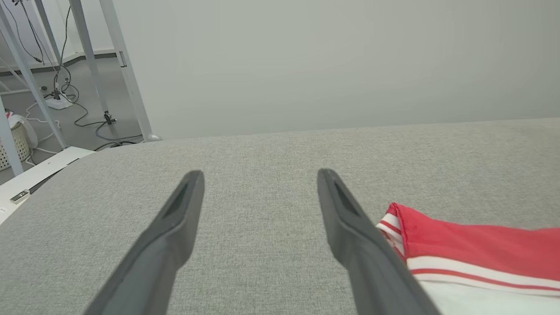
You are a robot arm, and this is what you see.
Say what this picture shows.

A gripper's two dark fingers reach over a grey surface, with a folded red and white striped cloth at the lower right.

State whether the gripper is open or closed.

It is open.

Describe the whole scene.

Two blurry dark gripper fingers are spread apart above a wide, speckled grey surface, and a red and white cloth with stripes lies at the right edge. A plain pale panel or wall stands behind the surface. At the left, past the edge of the surface, there are pale metal poles, tangled cables on a grey floor and part of a woven-looking white basket.

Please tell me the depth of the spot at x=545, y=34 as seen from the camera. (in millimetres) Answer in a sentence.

The spot at x=545, y=34 lies at roughly 548 mm from the camera.

